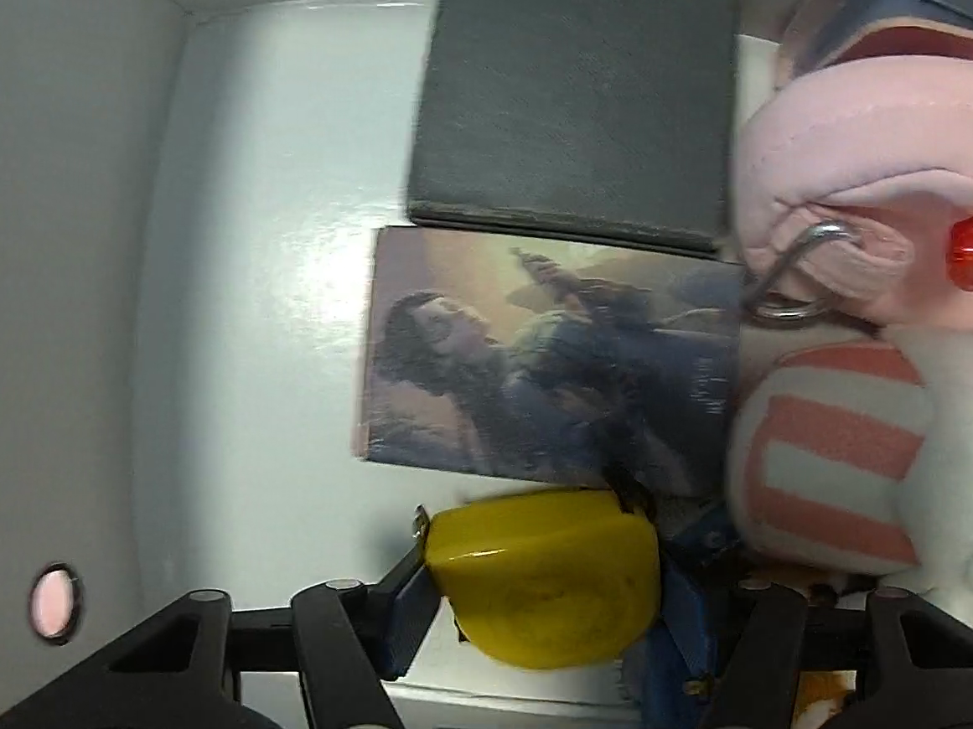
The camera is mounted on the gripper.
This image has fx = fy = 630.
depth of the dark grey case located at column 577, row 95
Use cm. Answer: That's 12.3 cm.
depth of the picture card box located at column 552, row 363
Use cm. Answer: That's 13.2 cm.
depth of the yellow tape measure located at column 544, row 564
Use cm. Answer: That's 12.3 cm.
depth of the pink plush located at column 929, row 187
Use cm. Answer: That's 7.8 cm.
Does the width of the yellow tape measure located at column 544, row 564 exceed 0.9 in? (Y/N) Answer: Y.
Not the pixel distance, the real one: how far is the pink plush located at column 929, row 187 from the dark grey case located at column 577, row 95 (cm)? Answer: It's about 7.7 cm.
